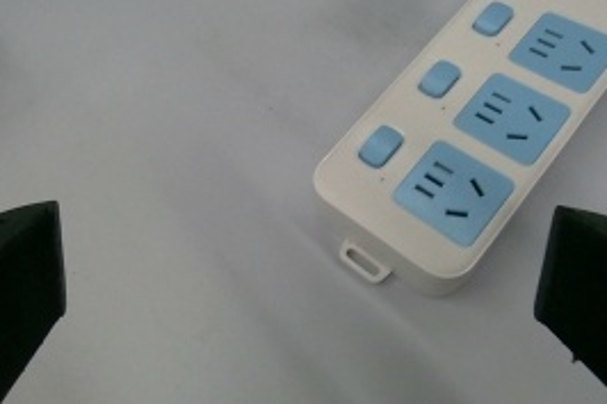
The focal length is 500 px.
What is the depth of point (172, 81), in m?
0.277
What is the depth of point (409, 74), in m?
0.217
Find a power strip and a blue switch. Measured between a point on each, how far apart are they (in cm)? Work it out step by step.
Power strip: pixel (427, 174), depth: about 19.3 cm
Blue switch: pixel (384, 140), depth: about 20.2 cm
Gap in the image plane: about 2.0 cm
Depth gap = 20.2 - 19.3 = 0.9 cm
Total distance = sqrt(gap in the image plane^2 + depth gap^2) = sqrt(2.0^2 + 0.9^2) = 2.2 cm
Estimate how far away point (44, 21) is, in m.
0.320
